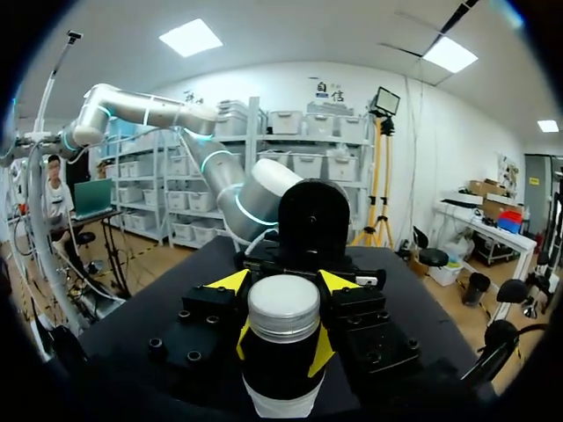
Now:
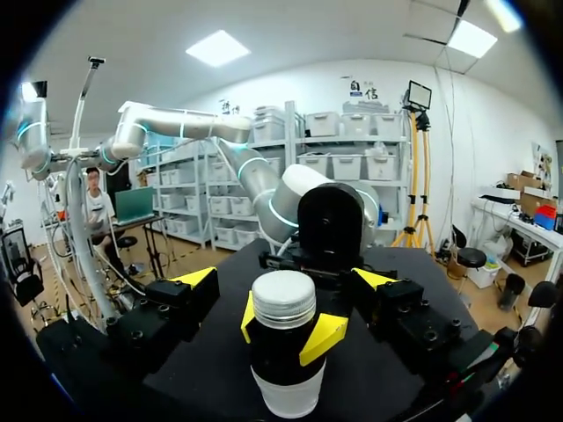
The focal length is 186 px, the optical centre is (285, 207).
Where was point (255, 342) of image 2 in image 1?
[251, 359]
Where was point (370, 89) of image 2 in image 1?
[337, 91]
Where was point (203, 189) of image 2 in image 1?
[161, 183]
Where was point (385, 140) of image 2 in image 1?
[348, 142]
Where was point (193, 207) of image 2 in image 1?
[150, 202]
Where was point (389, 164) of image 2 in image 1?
[350, 166]
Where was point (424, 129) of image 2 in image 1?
[388, 134]
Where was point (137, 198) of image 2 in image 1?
[96, 190]
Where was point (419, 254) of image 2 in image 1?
[387, 253]
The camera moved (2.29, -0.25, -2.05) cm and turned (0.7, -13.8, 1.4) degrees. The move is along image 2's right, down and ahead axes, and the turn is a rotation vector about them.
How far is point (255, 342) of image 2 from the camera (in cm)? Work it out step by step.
Match in image 1: (251, 359)
Lens distortion: too large to triangulate
Depth ~ 10.3 cm
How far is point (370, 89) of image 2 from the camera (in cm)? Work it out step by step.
Match in image 1: (337, 91)
Lens distortion: too large to triangulate
Depth ~ 175.2 cm
